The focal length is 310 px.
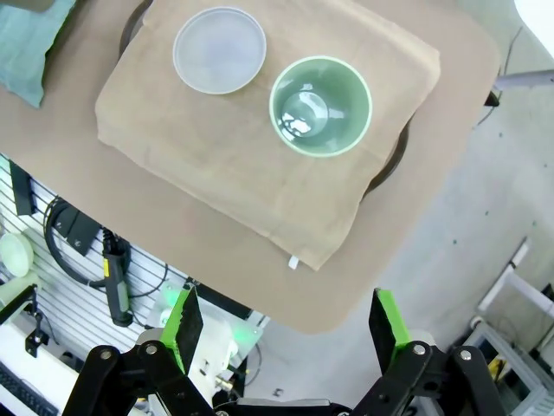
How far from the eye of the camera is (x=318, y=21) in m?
0.361

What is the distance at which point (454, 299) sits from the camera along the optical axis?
57.16 inches

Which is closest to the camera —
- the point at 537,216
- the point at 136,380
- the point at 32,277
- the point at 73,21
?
the point at 136,380

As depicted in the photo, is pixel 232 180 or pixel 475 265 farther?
pixel 475 265

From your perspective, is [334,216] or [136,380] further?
[334,216]

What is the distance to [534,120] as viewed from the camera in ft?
3.912

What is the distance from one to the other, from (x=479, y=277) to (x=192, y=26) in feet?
5.564

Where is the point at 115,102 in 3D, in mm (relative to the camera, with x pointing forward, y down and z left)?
(383, -159, 235)

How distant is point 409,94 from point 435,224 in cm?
111.3

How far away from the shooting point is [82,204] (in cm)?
43.7

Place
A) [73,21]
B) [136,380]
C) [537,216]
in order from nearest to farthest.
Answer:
[136,380], [73,21], [537,216]

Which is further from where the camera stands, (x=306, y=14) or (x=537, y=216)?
(x=537, y=216)

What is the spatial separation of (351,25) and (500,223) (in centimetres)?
145.4

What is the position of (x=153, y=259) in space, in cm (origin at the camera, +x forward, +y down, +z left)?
(62.1, 9.4, 26.9)

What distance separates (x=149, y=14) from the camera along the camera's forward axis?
1.140 feet

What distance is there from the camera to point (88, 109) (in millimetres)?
397

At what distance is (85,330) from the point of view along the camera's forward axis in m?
0.674

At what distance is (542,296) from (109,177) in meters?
1.643

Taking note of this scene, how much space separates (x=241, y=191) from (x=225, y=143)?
2.72 inches

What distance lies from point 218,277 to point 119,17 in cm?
43.4

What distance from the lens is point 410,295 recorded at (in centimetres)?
143.5

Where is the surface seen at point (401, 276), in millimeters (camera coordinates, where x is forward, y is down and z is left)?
(1403, 295, -574)

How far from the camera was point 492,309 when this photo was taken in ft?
4.820
